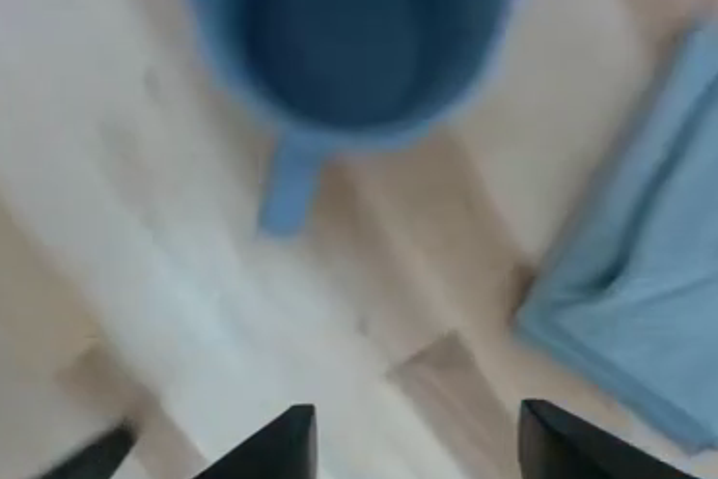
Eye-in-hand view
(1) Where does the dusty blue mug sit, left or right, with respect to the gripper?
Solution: left
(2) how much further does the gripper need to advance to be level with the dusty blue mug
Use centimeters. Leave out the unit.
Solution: 18.2
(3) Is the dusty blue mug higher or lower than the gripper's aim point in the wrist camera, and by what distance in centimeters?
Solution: up by 7.4
